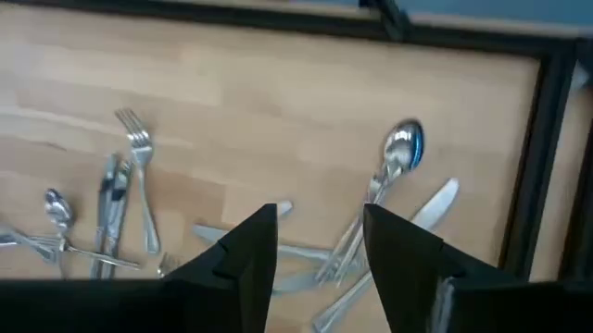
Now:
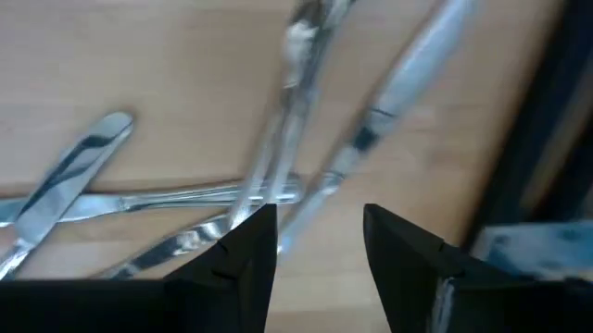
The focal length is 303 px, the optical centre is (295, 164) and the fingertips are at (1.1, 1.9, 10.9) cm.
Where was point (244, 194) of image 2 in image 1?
[330, 257]
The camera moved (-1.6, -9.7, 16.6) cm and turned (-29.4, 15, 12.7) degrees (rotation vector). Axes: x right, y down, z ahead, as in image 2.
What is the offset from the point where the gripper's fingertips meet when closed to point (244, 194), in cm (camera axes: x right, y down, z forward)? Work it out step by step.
In image 1: (330, 257)
Lens distortion: small
Corrected for the turn = (330, 257) rotated by (29.4, -15, -12.7) degrees = (251, 97)
Disparity in y = 97 - 194 = -97 px
Pixels from centre = 97 - 164 = -67 px
Depth = (focal length · move down - pixels from centre · move ahead) / disparity = (303 · (-9.7) - (-67) · 16.6) / (-97) = (-2939.1 - (-1112.2)) / (-97) = -1826.9 / (-97) = 18.8 cm
Right of the camera = (x - centre x) · depth / focal length = (244 - 295) · 18.8 / 303 = -3.2 cm
Down from the camera = (y - centre y) · depth / focal length = (194 - 164) · 18.8 / 303 = 1.9 cm
Offset = (right, down, depth) - fingertips = (-3.2, 1.9, 18.8) - (1.1, 1.9, 10.9) = (-4.3, 0.0, 7.9) cm
Would the fingertips close on that exact spot? no
